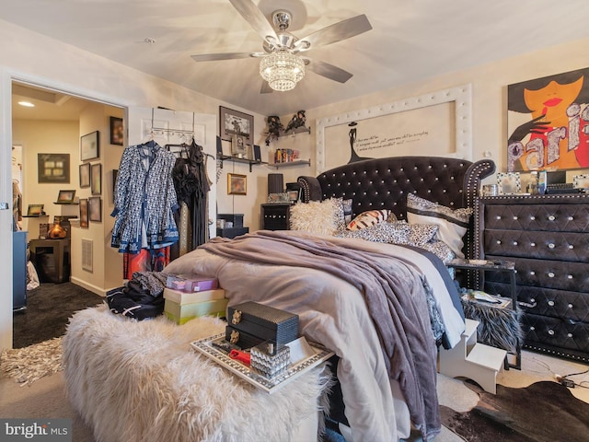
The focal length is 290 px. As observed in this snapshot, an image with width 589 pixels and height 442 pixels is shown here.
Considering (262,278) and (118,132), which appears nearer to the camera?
(262,278)

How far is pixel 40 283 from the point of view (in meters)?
4.54

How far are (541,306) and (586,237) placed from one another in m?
0.61

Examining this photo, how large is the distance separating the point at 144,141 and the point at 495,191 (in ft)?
11.6

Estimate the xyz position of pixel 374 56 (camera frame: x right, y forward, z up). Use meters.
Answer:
(0.78, 2.88, 1.61)

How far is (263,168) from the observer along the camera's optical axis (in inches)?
184

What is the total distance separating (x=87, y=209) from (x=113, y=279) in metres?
1.13

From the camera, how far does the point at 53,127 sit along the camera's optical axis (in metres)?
5.07

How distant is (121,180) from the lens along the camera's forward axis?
2.89 meters

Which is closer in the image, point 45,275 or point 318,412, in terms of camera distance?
point 318,412

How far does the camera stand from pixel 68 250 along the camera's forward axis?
15.4 feet

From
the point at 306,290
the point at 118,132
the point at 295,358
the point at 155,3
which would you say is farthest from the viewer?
the point at 118,132

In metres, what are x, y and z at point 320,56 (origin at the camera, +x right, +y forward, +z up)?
(0.26, 2.89, 1.62)

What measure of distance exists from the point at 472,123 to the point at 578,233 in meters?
1.44

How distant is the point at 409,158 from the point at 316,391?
296 centimetres

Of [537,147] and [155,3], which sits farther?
[537,147]

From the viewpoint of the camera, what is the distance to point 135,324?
1.46 metres

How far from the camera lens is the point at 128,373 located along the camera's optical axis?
3.70 feet

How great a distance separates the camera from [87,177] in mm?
4211

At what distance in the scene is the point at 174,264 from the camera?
2.09 meters

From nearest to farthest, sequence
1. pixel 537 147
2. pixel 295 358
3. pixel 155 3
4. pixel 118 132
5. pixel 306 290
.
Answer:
pixel 295 358 → pixel 306 290 → pixel 155 3 → pixel 537 147 → pixel 118 132

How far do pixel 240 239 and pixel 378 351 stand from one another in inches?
50.2

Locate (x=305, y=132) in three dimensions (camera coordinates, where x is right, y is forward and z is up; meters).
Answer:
(0.16, 4.36, 1.32)
